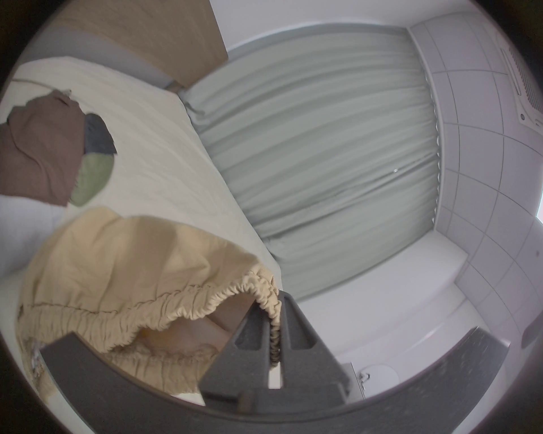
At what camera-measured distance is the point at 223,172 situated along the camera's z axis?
1.162 metres

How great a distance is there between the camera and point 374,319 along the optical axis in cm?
139.1

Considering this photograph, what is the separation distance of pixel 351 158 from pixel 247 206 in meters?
1.039

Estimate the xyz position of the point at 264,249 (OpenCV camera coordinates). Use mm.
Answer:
(-71, 307, 1395)

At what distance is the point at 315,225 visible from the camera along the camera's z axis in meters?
1.437

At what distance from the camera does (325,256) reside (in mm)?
1615

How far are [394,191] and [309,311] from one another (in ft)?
6.143

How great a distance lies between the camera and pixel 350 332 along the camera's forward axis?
142.5 centimetres

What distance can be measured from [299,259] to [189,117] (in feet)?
5.647

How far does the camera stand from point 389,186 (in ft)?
4.120

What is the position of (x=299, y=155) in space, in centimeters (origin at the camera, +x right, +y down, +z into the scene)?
(22.5, -50.5, 113.0)

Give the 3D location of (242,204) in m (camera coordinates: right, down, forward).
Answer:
(-0.255, -0.119, 1.294)

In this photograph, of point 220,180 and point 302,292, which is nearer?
point 220,180

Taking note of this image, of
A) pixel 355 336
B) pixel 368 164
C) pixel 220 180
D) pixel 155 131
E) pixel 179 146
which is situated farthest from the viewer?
pixel 355 336

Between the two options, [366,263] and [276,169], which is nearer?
[276,169]

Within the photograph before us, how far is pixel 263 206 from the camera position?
4.420 feet

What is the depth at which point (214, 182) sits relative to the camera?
36.87 inches

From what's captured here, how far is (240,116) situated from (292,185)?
0.702 meters

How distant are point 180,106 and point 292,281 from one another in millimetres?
2098

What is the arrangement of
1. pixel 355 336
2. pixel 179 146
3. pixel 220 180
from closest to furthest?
pixel 179 146
pixel 220 180
pixel 355 336

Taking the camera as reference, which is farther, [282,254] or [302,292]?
[302,292]

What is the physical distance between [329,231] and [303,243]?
0.306m

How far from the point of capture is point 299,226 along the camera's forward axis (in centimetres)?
147.8
